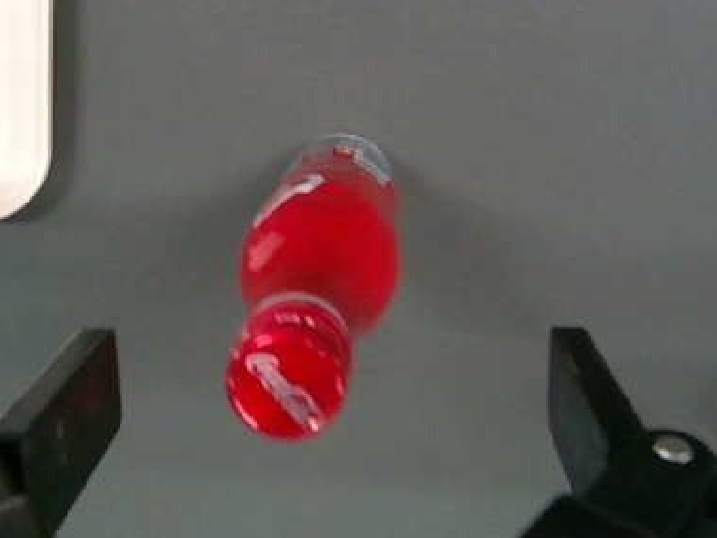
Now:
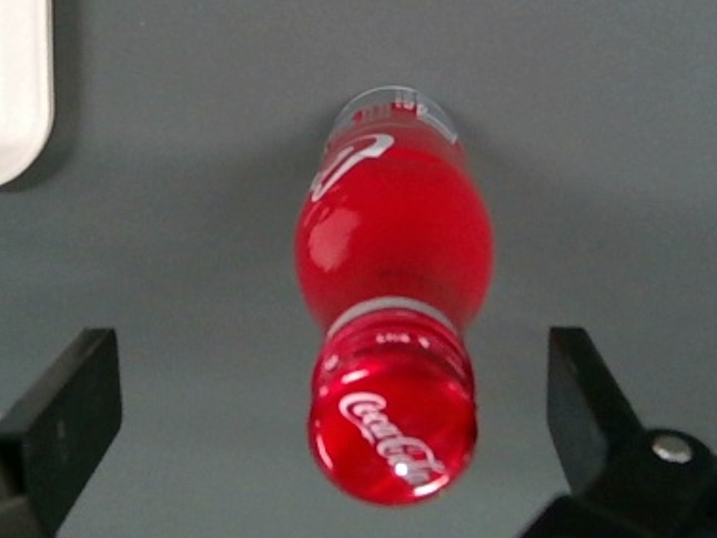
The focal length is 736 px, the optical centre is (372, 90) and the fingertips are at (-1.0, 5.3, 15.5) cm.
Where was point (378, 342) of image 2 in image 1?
[277, 321]
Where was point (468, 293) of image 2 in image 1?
[369, 298]
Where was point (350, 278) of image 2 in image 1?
[272, 279]
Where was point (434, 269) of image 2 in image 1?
[339, 278]
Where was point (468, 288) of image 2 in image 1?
[368, 295]
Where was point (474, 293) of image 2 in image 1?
[376, 299]
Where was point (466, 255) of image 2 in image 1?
[369, 270]
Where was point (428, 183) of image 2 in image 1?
[344, 214]
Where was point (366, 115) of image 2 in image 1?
[311, 158]
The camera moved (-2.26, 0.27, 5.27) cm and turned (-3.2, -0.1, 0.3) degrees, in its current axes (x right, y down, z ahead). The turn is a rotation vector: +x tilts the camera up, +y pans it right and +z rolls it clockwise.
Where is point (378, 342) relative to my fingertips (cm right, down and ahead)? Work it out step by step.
Same point in image 1: (277, 321)
Lens distortion: small
With the camera's turn undone = (277, 321) rotated by (3.2, 0.1, -0.3) degrees = (281, 277)
Shift in x = 281 - 378 = -97 px
Pixels from centre = 281 - 372 = -91 px
Depth = (focal length × move right - pixels from centre × move ahead) / shift = (736 × (-2.26) - (-91) × 5.27) / (-97) = (-1663.36 - (-479.57)) / (-97) = -1183.79 / (-97) = 12.2 cm
Right of the camera = (x - centre x) × depth / focal length = (378 - 372) × 12.2 / 736 = 0.1 cm
Down from the camera = (y - centre y) × depth / focal length = (342 - 90) × 12.2 / 736 = 4.2 cm
Offset = (right, down, depth) - fingertips = (0.1, 4.2, 12.2) - (-1.0, 5.3, 15.5) = (1.1, -1.1, -3.3) cm
Is that point where the fingertips would close? maybe
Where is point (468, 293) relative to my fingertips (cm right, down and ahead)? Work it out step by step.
Same point in image 1: (369, 298)
Lens distortion: small
With the camera's turn undone = (369, 298) rotated by (3.2, 0.1, -0.3) degrees = (371, 254)
Shift in x = 371 - 468 = -97 px
Pixels from centre = 371 - 372 = -1 px
Depth = (focal length × move right - pixels from centre × move ahead) / shift = (736 × (-2.26) - (-1) × 5.27) / (-97) = (-1663.36 - (-5.27)) / (-97) = -1658.09 / (-97) = 17.1 cm
Right of the camera = (x - centre x) × depth / focal length = (468 - 372) × 17.1 / 736 = 2.2 cm
Down from the camera = (y - centre y) × depth / focal length = (293 - 90) × 17.1 / 736 = 4.7 cm
Offset = (right, down, depth) - fingertips = (2.2, 4.7, 17.1) - (-1.0, 5.3, 15.5) = (3.2, -0.6, 1.6) cm
Is that point where the fingertips would close? no
